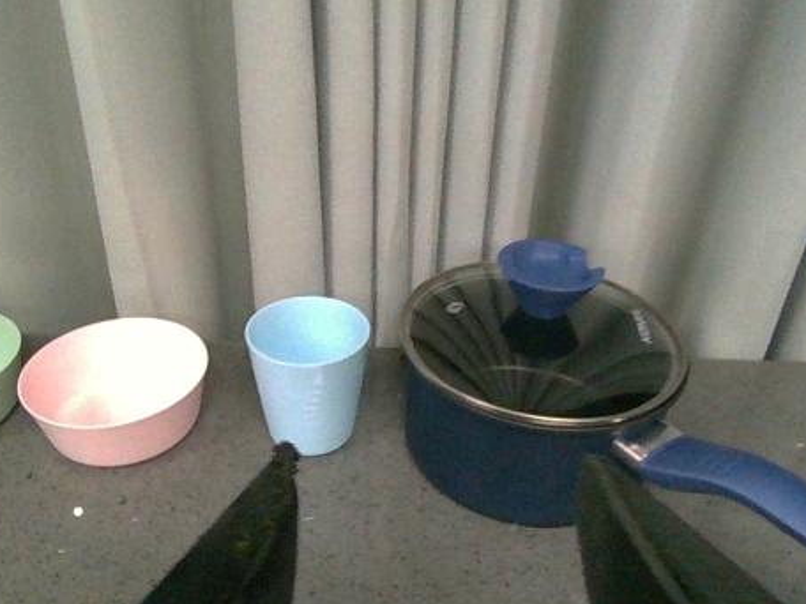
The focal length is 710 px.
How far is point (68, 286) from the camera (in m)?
0.57
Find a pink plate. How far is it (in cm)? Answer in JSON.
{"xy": [112, 392], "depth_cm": 50.4}
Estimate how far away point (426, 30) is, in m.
0.41
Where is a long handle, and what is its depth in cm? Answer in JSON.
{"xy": [681, 463], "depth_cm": 33.1}
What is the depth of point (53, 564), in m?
0.38
